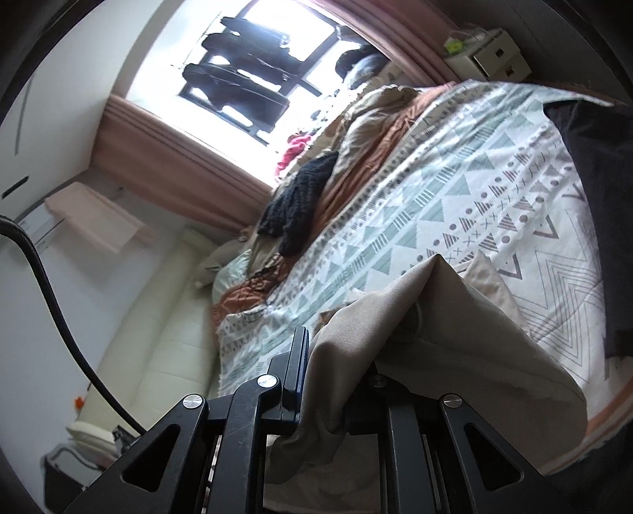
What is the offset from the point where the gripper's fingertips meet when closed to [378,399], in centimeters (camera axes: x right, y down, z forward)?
(1.8, 0.5, -5.8)

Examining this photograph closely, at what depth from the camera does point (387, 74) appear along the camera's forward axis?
114.6 centimetres

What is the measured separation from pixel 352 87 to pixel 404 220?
146.8 cm

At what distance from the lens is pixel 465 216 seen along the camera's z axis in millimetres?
384

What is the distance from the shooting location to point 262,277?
1.213 meters

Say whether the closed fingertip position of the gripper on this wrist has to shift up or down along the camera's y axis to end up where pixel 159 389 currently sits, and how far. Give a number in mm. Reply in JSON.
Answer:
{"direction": "down", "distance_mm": 565}

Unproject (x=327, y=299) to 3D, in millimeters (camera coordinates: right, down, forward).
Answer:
(22, 72, 670)

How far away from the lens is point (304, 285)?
2.861ft

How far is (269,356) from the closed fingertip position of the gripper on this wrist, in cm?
72.3

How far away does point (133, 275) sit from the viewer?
4.574 feet

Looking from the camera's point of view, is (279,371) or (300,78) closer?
(279,371)

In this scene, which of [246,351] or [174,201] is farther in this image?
[174,201]

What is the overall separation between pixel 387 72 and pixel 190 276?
6.495ft

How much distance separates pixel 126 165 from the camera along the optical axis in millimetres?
1385

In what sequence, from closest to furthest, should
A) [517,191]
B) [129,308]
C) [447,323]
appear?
[447,323], [517,191], [129,308]

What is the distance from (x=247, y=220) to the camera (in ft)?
5.940

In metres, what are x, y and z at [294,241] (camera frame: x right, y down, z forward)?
(-0.107, -0.136, 1.029)

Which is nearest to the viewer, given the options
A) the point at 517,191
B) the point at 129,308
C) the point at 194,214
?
the point at 517,191

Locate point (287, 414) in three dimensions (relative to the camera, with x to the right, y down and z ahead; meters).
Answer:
(-0.010, 0.044, 0.067)

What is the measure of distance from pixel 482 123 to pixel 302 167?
36.11 inches

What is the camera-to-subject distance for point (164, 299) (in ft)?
4.448

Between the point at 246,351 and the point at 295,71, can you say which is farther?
the point at 295,71

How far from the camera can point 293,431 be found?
0.213ft

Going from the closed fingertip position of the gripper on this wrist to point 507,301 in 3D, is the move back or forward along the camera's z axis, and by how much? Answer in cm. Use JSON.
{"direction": "forward", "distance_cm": 10.3}

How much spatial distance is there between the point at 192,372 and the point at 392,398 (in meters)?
1.381

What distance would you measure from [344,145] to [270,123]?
1.015 meters

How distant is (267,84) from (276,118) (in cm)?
41.0
